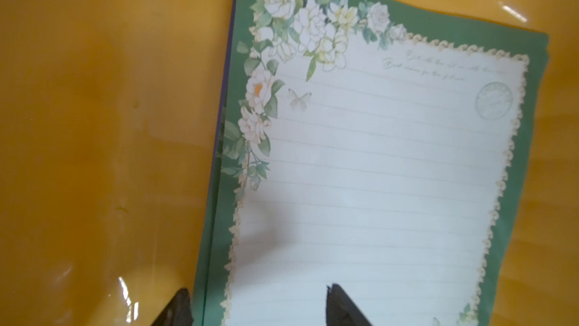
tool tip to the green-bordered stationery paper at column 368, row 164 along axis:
4.3 cm
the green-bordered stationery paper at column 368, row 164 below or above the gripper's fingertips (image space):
above
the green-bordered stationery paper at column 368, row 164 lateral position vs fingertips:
5.4 cm right
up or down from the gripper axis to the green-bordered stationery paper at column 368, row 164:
up
